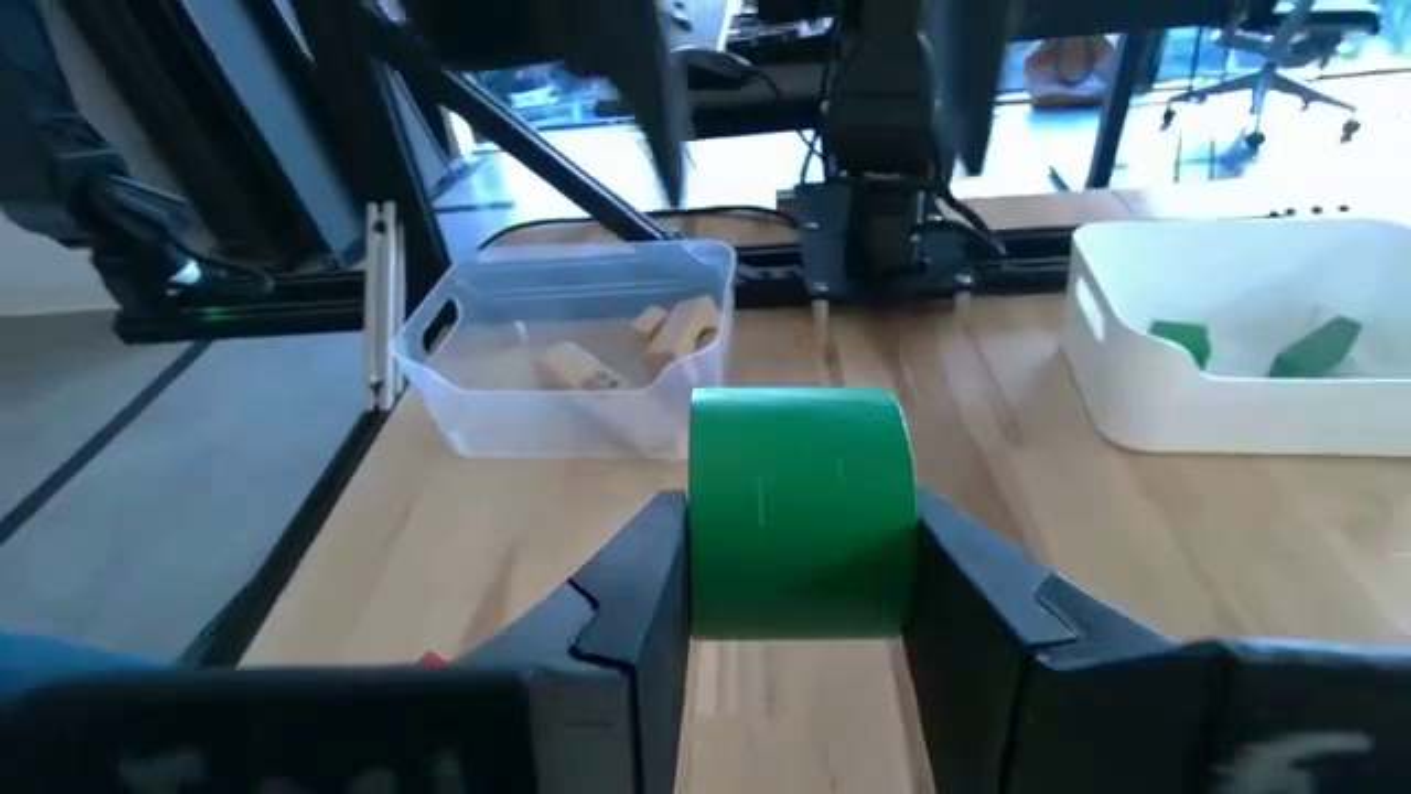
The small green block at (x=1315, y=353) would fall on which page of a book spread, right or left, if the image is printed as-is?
right
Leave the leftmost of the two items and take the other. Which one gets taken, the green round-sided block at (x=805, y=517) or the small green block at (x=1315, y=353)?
the small green block
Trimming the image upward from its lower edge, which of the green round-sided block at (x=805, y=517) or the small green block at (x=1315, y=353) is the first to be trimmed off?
the green round-sided block
